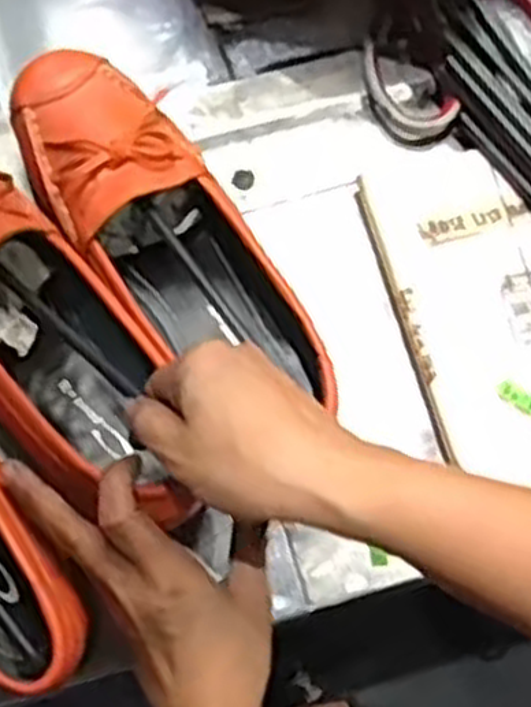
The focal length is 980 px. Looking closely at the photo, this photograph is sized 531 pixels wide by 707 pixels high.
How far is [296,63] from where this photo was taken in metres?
0.62

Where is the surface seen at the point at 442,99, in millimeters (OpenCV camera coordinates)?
(100, -144, 598)

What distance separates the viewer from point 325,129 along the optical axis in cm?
58.4

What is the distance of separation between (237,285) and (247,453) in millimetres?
188

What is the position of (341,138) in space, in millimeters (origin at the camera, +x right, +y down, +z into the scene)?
(41, -120, 583)

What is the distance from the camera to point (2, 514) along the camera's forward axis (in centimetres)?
43.7

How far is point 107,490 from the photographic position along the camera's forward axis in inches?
16.13

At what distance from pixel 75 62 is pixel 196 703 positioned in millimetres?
332

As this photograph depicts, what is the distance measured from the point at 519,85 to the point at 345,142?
98mm

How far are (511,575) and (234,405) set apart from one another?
0.12 meters

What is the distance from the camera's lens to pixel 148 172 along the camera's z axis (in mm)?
498

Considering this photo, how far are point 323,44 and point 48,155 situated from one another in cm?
19.9

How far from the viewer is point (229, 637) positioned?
41.4 centimetres

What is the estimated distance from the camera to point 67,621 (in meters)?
0.42

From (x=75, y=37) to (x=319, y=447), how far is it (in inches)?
13.19

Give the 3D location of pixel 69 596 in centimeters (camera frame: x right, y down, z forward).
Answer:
(-9.1, 11.3, 43.6)

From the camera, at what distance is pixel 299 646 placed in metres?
1.18

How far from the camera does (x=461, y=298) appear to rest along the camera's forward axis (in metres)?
0.55
